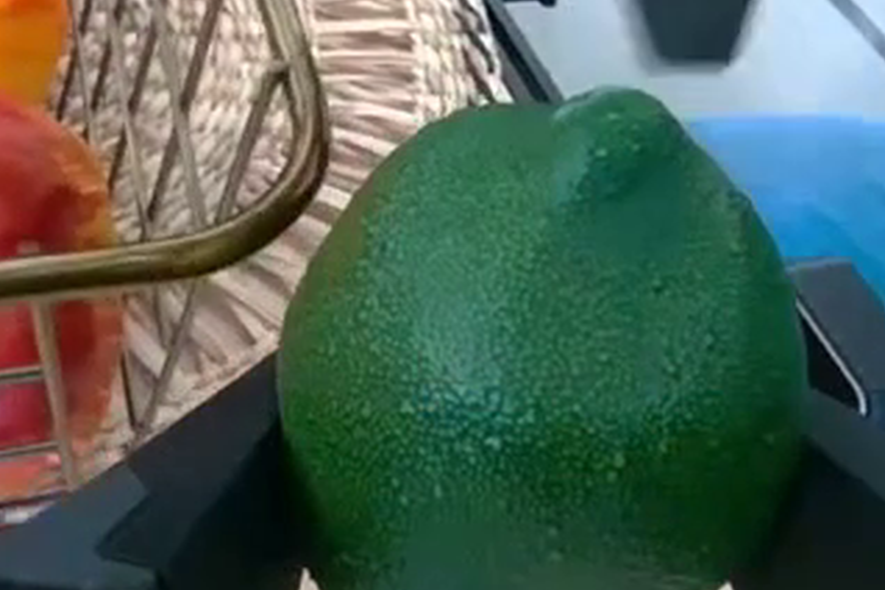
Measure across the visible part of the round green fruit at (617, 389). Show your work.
Real size ≈ 4.6 cm
Edge pixels: (290, 451), (801, 355)
Apparent size = √((801 - 290)² + (451 - 355)²) = 520 px
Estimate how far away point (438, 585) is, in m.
0.077
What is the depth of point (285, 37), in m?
0.108
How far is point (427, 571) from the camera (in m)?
0.076
